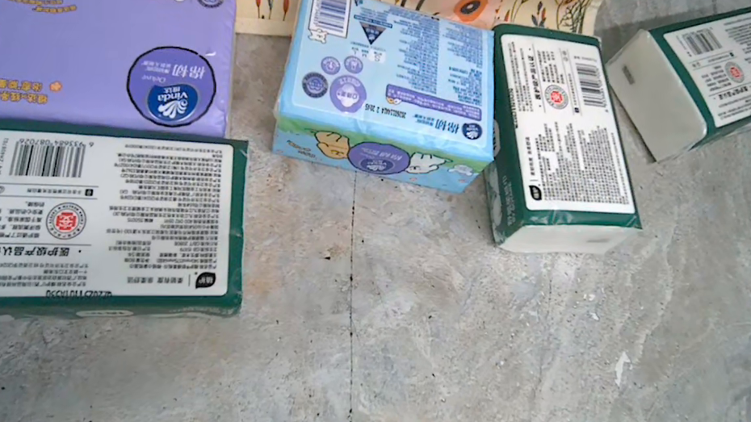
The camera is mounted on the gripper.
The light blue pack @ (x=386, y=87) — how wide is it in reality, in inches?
Around 5.1 in.

